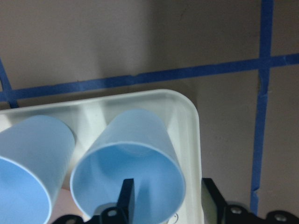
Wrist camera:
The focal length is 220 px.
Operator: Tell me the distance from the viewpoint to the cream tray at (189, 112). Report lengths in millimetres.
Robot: 208 mm
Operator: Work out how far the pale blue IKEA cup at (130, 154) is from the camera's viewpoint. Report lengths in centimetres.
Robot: 22.3 cm
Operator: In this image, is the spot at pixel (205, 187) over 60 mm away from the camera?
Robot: yes
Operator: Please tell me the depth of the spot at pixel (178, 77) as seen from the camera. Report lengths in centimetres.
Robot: 20.1 cm
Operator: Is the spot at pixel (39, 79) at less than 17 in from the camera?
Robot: yes
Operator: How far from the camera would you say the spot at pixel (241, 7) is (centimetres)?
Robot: 17.8 cm
